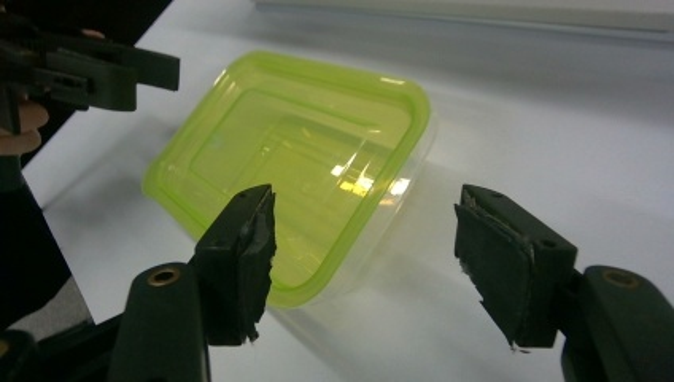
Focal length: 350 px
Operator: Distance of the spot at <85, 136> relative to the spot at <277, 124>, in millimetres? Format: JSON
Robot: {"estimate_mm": 288}
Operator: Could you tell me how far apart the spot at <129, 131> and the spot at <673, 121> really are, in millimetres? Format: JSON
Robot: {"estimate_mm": 414}
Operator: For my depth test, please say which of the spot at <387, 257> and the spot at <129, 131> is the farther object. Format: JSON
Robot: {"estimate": "spot at <129, 131>"}
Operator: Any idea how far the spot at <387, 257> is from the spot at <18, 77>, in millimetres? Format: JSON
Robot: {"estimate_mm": 202}
